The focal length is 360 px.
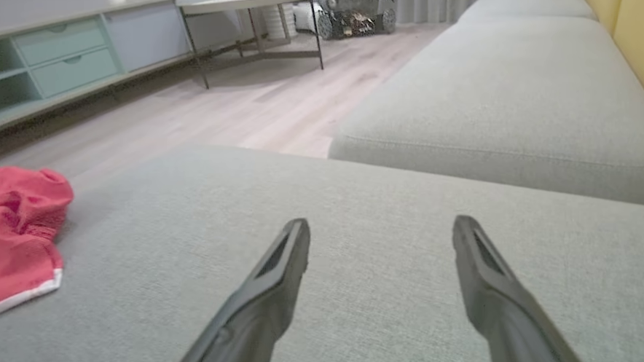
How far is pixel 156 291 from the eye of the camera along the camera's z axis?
12.25 inches

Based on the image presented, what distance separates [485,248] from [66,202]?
18.59 inches

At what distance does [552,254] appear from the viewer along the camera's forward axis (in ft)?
0.85

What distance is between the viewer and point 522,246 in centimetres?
27.2

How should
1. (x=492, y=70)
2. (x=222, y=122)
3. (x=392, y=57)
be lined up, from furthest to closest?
(x=392, y=57), (x=222, y=122), (x=492, y=70)

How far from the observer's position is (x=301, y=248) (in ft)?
0.33

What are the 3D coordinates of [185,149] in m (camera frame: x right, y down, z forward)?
(-0.217, -0.049, 0.616)

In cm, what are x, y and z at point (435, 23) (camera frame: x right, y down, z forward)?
(109.0, -152.6, 341.4)

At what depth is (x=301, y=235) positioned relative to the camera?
102mm

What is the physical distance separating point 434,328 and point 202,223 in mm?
260

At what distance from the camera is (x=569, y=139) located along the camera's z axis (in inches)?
18.89

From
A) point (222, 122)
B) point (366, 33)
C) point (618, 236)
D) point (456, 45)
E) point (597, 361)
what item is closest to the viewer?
point (597, 361)

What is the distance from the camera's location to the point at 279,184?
17.34 inches

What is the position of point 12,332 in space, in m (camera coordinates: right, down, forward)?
(-0.249, 0.123, 0.311)

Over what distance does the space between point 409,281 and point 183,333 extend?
0.17m

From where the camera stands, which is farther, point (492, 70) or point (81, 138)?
point (81, 138)

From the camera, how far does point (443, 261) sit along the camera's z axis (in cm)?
27.2

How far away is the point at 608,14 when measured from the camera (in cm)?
120.8

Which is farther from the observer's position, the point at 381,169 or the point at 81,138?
the point at 81,138

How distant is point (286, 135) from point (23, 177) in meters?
1.14

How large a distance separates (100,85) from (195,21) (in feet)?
2.56

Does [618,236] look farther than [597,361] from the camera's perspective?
Yes

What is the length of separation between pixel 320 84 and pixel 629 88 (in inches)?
66.48
